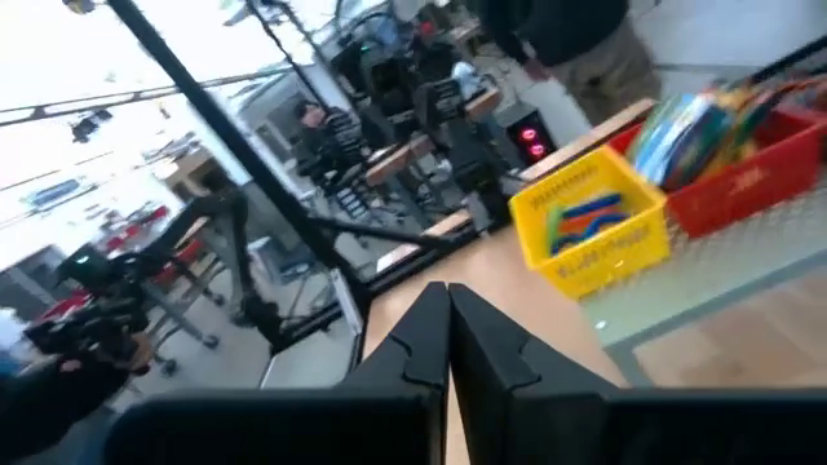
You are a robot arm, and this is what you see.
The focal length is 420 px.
is the yellow basket at (629, 246) over 170 mm wide
(yes/no)
Answer: no
Next, the distance between the yellow basket at (629, 246) and the red basket at (756, 182). Answer in a sentence.
Answer: The distance from the yellow basket at (629, 246) to the red basket at (756, 182) is 98 mm.
